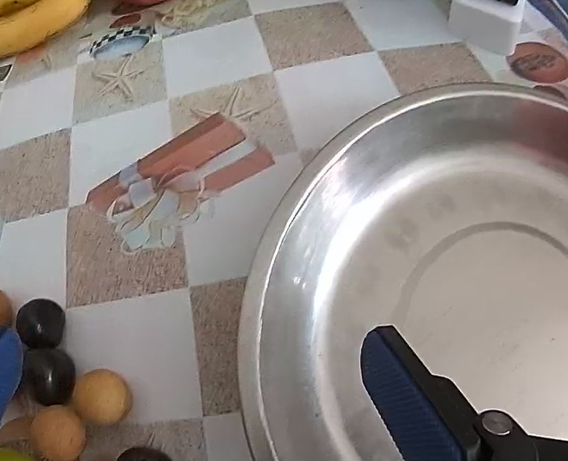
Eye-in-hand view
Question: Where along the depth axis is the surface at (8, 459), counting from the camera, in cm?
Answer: 14.7

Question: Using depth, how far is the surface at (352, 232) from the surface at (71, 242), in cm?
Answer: 14.9

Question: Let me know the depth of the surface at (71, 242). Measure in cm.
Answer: 22.6

